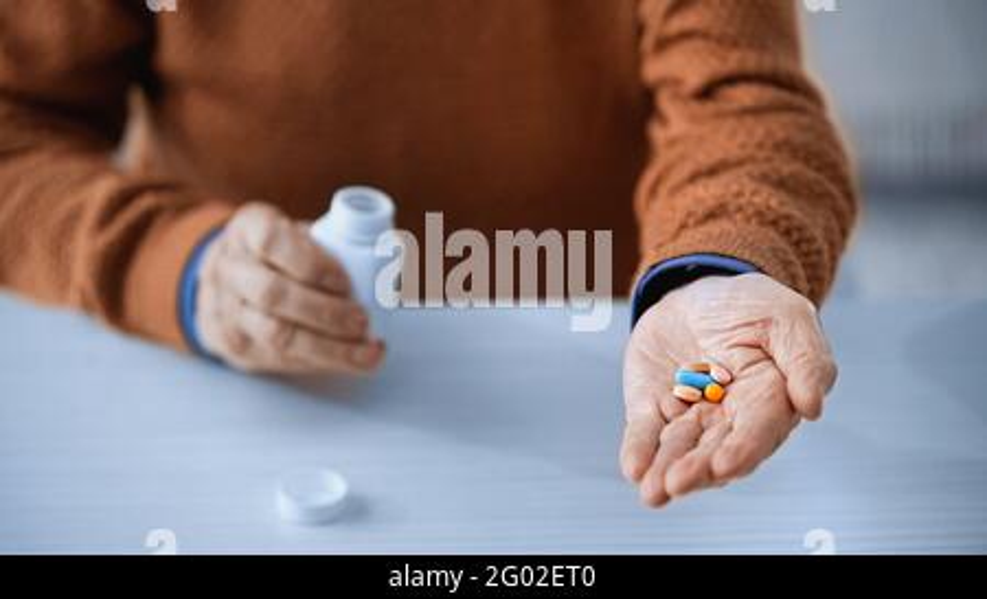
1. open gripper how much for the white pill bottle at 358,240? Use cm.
~4.4 cm
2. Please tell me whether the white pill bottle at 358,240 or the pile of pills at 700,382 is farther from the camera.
the white pill bottle
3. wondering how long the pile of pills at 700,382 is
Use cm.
~3.0 cm
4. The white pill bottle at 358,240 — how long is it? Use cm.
~8.5 cm
